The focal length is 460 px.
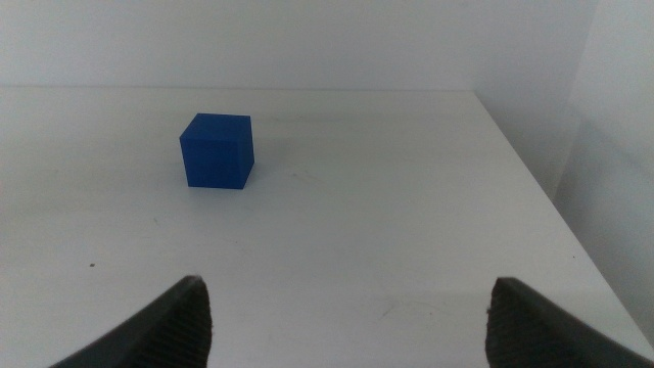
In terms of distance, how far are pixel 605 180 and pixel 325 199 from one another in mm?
380

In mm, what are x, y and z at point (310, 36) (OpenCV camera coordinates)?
(-22, -192, 605)

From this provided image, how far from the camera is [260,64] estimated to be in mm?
625

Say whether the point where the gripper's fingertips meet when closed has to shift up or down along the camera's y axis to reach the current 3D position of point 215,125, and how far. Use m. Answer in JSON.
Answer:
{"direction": "up", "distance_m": 0.084}

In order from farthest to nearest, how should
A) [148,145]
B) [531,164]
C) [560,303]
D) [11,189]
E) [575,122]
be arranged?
[531,164]
[575,122]
[148,145]
[11,189]
[560,303]

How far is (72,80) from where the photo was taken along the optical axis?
637 mm

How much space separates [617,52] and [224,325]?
1.758 ft

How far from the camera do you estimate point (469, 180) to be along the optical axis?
455mm

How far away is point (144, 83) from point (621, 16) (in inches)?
23.78

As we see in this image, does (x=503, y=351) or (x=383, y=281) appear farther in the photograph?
(x=383, y=281)

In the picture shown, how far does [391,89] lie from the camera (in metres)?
0.646

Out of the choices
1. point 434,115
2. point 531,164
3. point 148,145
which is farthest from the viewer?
point 531,164

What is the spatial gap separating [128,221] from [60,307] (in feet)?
0.306

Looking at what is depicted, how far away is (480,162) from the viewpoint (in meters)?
0.487

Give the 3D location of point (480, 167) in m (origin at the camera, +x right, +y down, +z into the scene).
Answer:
(0.158, -0.016, 0.476)

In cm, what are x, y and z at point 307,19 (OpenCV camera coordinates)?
(-2.6, -20.9, 59.4)

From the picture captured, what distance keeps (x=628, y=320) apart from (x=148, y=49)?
0.597m

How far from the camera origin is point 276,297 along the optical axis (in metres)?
0.324

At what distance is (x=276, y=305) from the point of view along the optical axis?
31.9 cm

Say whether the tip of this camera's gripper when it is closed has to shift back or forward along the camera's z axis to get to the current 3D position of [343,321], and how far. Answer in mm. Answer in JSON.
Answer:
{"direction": "forward", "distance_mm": 189}

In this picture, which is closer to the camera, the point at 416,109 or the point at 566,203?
the point at 416,109

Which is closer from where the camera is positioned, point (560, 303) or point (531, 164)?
point (560, 303)

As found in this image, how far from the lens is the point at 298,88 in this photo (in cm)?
64.0

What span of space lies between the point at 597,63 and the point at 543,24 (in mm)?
84

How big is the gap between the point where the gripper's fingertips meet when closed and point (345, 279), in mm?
225

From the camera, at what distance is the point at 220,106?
585 millimetres

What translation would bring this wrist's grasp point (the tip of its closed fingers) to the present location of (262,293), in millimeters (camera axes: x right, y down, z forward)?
(-53, 47, 209)
